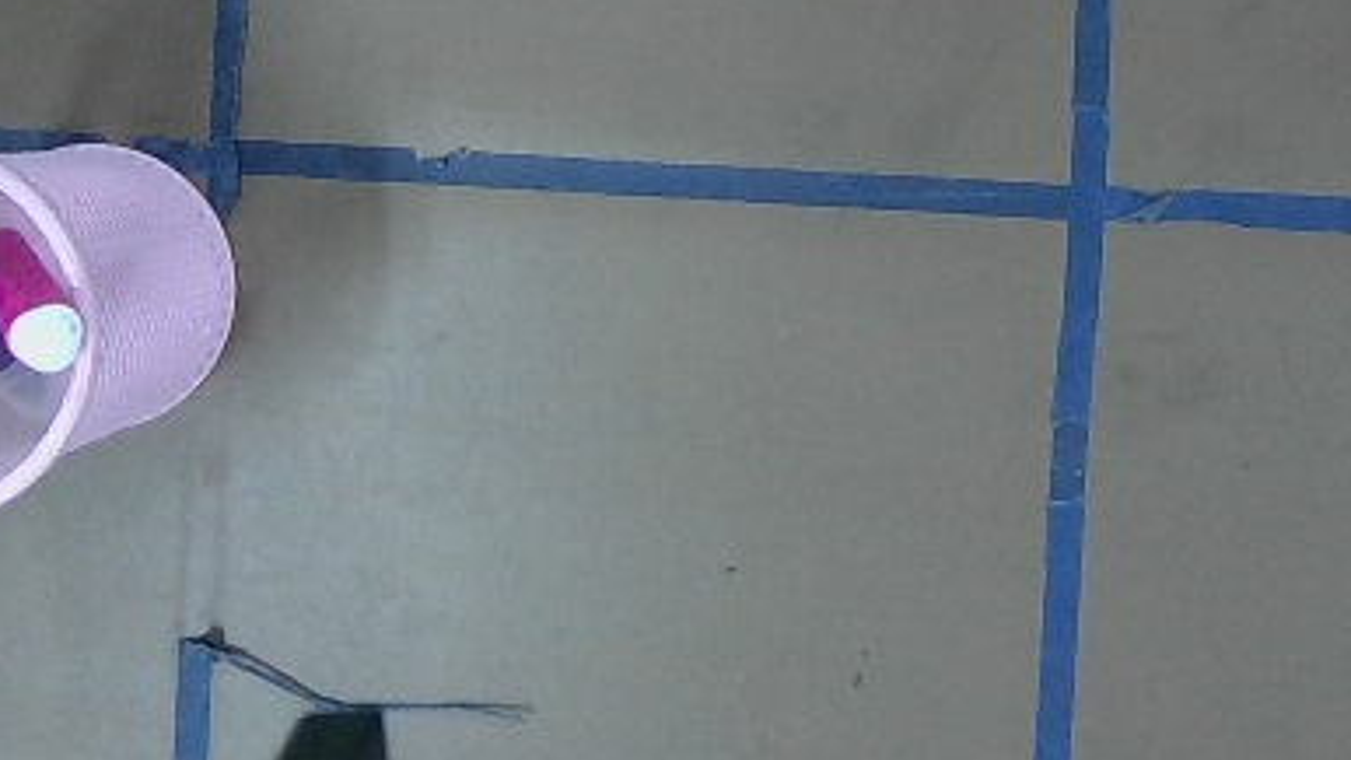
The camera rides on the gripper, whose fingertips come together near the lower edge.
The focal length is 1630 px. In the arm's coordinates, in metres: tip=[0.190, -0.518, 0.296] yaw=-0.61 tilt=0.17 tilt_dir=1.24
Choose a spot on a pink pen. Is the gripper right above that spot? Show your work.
Pink pen: at (40, 327)
Going straight down, the gripper lands at: (852, 403)
Error right in the image ≈ -0.178 m
Error up in the image ≈ 0.033 m
Image right, in the arm's axes = (cos(yaw), sin(yaw)) = (cos(-0.61), sin(-0.61)) = (0.820, -0.573)
Image up, in the arm's axes = (-sin(yaw), cos(yaw)) = (0.573, 0.820)
Move = error right · image right + error up · image up = -0.178 · (0.820, -0.573) + 0.033 · (0.573, 0.820) = (-0.127, 0.129) m
Goal = tip + move = (0.190, -0.518) + (-0.127, 0.129) = (0.063, -0.389) m
Length of the move = √((-0.127)² + 0.129²) = 0.181 m
Lined up (within 0.02 m)? 0.181 ≥ 0.02, so no
